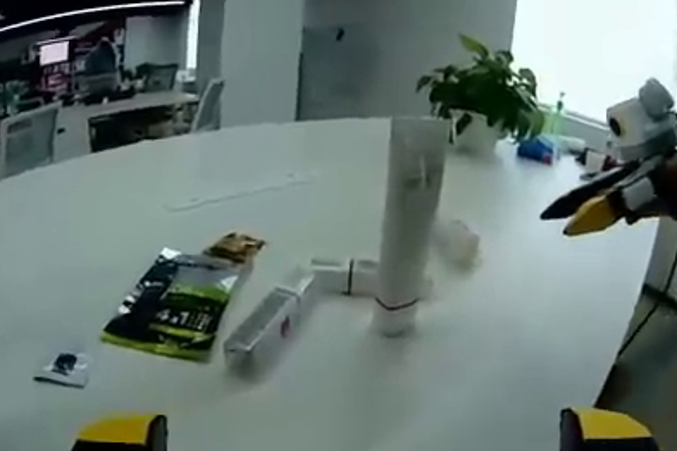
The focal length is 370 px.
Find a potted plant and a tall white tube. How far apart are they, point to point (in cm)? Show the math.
Potted plant: pixel (486, 95), depth ≈ 94.3 cm
Tall white tube: pixel (417, 142), depth ≈ 24.5 cm
Offset in the image plane ≈ 48.3 cm
Depth offset = 94.3 - 24.5 = 69.8 cm
Straight-line distance = √(offset in the image plane² + depth offset²) = √(48.3² + 69.8²) = 84.9 cm
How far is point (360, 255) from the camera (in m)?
0.449
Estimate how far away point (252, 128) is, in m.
1.127
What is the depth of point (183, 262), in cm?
38.1
